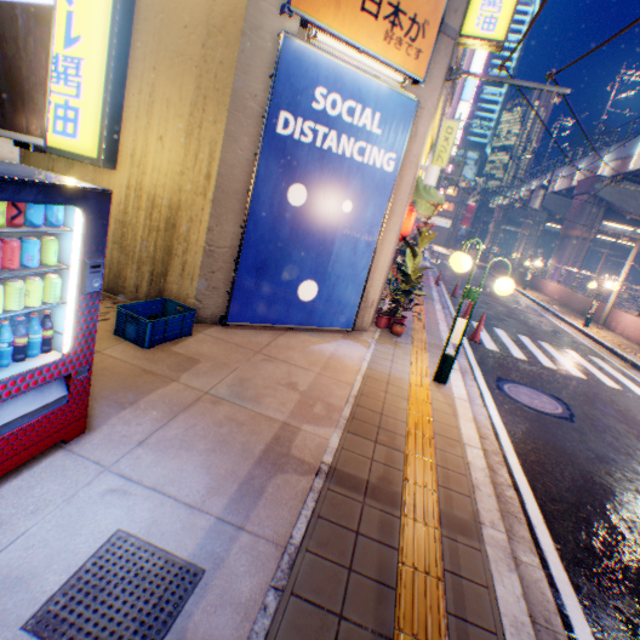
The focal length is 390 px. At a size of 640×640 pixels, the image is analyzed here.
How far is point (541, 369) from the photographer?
9858mm

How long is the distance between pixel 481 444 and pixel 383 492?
238 cm

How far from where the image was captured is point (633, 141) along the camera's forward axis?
2625 centimetres

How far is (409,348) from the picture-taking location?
26.2 ft

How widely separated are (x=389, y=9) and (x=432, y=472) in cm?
658

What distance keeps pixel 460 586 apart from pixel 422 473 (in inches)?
48.0

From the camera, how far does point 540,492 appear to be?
469cm

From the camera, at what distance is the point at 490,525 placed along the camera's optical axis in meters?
3.61

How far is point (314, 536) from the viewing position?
9.81 feet

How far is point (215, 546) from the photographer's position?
270 cm

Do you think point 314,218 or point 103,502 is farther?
point 314,218

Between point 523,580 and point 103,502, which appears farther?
point 523,580

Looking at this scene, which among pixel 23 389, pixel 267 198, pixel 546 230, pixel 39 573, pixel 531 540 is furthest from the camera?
pixel 546 230

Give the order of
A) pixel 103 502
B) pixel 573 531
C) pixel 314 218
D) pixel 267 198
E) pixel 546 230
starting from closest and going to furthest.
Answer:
1. pixel 103 502
2. pixel 573 531
3. pixel 267 198
4. pixel 314 218
5. pixel 546 230

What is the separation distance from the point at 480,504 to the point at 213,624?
2.68 m

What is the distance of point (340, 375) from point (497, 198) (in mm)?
76098

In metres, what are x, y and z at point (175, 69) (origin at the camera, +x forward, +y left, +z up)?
(5.44, 2.11, 3.64)

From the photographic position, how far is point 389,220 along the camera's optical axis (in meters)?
7.56

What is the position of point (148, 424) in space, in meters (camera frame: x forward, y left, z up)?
(3.69, 1.62, -0.98)

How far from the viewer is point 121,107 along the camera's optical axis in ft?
18.7

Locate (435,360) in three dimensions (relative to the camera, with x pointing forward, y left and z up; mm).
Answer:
(7692, -2268, -778)

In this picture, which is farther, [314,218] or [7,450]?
[314,218]

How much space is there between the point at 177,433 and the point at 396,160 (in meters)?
5.74
